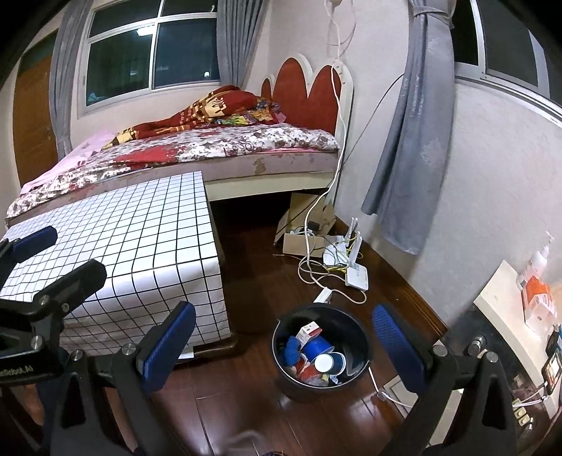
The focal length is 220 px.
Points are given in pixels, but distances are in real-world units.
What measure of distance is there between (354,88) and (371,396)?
4.350 ft

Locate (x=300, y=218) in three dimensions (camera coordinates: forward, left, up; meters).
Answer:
(1.219, -0.098, 0.132)

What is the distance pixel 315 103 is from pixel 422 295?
1186 mm

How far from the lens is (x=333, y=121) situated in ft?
3.291

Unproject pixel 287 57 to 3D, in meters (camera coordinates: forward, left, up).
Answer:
(1.252, -0.037, 1.472)

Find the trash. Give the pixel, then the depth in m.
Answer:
(317, 350), 0.529 m

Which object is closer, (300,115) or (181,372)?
(181,372)

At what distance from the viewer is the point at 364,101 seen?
830mm

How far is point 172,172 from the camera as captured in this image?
2.479ft

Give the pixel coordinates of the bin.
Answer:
(321,384)

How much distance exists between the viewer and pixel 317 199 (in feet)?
3.810

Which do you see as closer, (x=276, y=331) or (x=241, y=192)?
(x=276, y=331)

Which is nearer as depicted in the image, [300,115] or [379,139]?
[379,139]

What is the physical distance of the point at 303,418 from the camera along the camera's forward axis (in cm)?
46.6

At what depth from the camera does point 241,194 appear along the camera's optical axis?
97.0cm

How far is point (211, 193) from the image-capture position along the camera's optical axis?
0.897 m

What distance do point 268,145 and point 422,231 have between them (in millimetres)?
719

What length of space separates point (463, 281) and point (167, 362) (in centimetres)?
87.3

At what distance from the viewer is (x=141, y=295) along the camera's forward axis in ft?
1.061
